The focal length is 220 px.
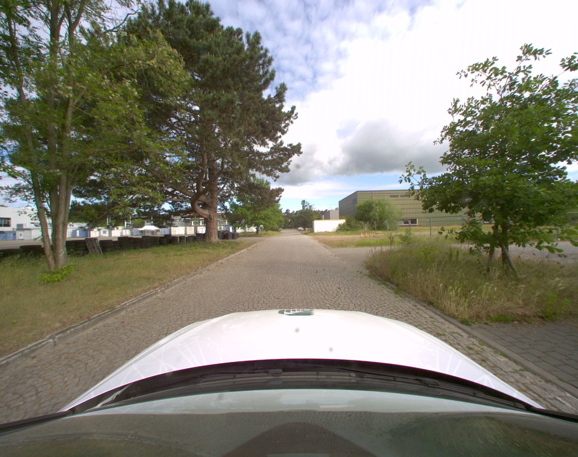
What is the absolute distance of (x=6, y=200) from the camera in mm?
6137

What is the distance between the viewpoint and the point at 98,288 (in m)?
4.76

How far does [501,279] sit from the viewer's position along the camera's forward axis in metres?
5.00

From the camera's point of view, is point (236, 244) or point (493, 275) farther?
point (236, 244)

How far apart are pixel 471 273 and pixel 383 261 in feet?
8.18

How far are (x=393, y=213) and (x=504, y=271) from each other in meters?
39.5

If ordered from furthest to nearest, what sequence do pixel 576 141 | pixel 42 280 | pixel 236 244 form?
pixel 236 244
pixel 42 280
pixel 576 141

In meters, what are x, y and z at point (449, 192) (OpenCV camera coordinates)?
(4.00, -0.87, 5.54)

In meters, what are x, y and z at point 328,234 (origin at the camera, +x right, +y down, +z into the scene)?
(6.04, 1.26, 36.69)

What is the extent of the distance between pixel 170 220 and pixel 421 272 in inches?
882

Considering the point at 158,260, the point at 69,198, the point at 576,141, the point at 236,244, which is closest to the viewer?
the point at 576,141

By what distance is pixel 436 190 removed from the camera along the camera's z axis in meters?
5.65

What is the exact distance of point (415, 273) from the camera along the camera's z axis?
5.27 m

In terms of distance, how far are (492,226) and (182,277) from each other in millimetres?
8872

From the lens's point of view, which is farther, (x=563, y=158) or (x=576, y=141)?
(x=563, y=158)

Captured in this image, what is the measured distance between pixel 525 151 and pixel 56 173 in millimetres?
11872

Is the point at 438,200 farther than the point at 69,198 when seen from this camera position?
No

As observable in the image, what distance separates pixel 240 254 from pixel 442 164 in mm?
10811

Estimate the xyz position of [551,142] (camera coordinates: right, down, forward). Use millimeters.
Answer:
(5186, -1673, 4336)

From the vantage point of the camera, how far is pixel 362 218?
46344 mm

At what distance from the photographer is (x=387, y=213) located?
40.8m

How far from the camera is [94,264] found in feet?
25.7

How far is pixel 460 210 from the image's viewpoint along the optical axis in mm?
6489
